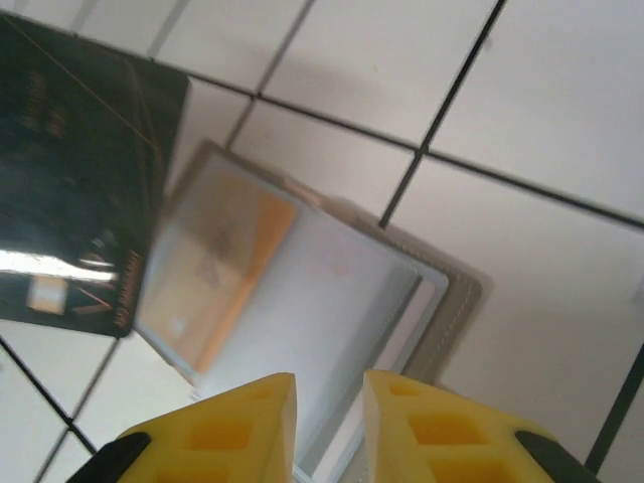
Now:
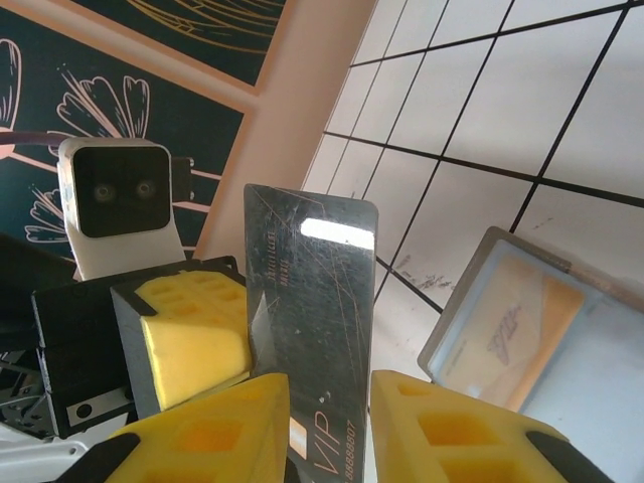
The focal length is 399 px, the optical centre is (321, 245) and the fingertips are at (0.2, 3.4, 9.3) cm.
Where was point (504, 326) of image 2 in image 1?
[215, 246]
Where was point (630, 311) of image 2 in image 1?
[335, 221]
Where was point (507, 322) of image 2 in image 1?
[218, 241]
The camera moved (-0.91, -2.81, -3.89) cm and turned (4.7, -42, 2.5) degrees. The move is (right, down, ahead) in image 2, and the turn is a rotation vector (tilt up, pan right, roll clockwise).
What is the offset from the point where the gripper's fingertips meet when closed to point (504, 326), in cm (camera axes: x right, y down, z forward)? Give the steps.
Match in image 1: (215, 246)
Lens distortion: small
Without the rotation = (215, 246) rotated by (-4.7, 42, -2.5) degrees = (527, 280)
Disparity in y = 280 - 326 = -46 px
Pixels from centre = 280 - 245 = 35 px
Depth = (focal length * move down - pixels from centre * move ahead) / disparity = (399 * (-2.81) - 35 * (-3.89)) / (-46) = (-1121.19 - (-136.15)) / (-46) = -985.04 / (-46) = 21.4 cm
Right of the camera = (x - centre x) * depth / focal length = (504 - 321) * 21.4 / 399 = 9.8 cm
Down from the camera = (y - centre y) * depth / focal length = (326 - 245) * 21.4 / 399 = 4.3 cm
Offset = (right, down, depth) - fingertips = (9.8, 4.3, 21.4) - (0.2, 3.4, 9.3) = (9.6, 0.9, 12.1) cm
Is that point where the fingertips would close? no
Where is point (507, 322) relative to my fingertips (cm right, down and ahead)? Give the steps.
Match in image 1: (218, 241)
Lens distortion: small
Without the rotation = (218, 241) rotated by (-4.7, 42, -2.5) degrees = (530, 274)
Disparity in y = 274 - 322 = -48 px
Pixels from centre = 274 - 245 = 29 px
Depth = (focal length * move down - pixels from centre * move ahead) / disparity = (399 * (-2.81) - 29 * (-3.89)) / (-48) = (-1121.19 - (-112.81)) / (-48) = -1008.38 / (-48) = 21.0 cm
Right of the camera = (x - centre x) * depth / focal length = (507 - 321) * 21.0 / 399 = 9.8 cm
Down from the camera = (y - centre y) * depth / focal length = (322 - 245) * 21.0 / 399 = 4.1 cm
Offset = (right, down, depth) - fingertips = (9.8, 4.1, 21.0) - (0.2, 3.4, 9.3) = (9.6, 0.7, 11.7) cm
Is that point where the fingertips would close? no
